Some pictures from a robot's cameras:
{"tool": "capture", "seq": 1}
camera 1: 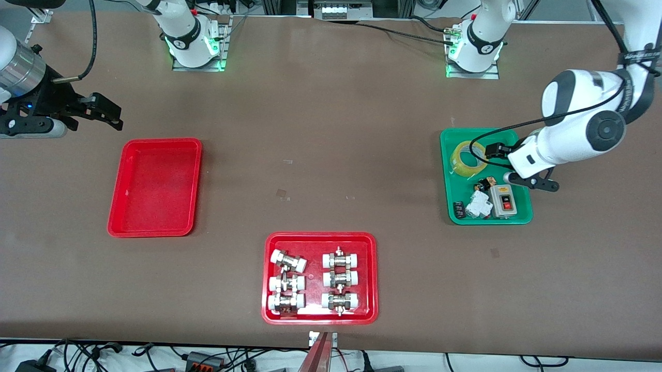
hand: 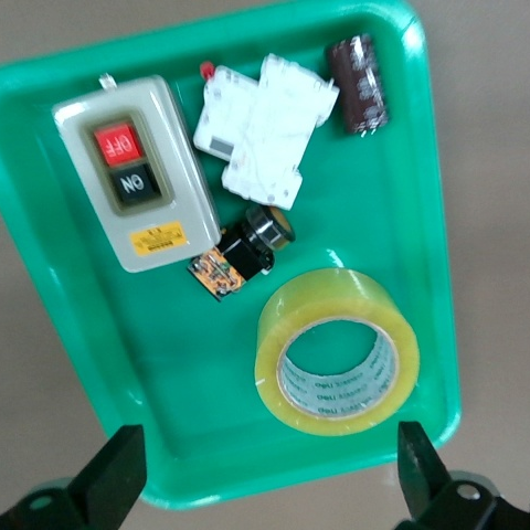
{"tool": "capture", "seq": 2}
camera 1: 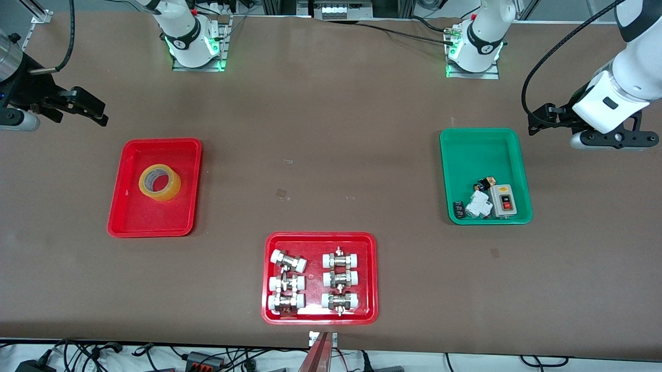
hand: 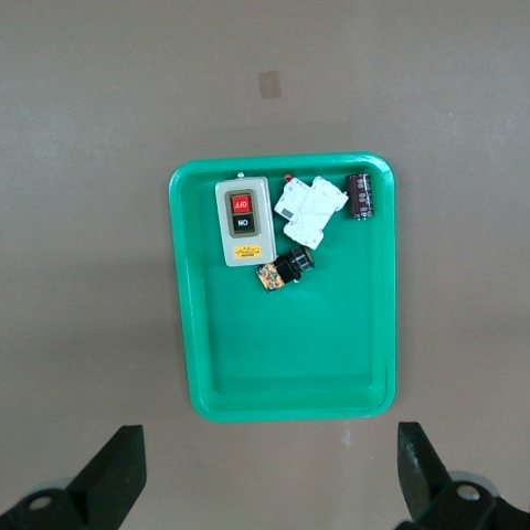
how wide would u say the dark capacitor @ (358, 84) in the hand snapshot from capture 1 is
2.3 cm.

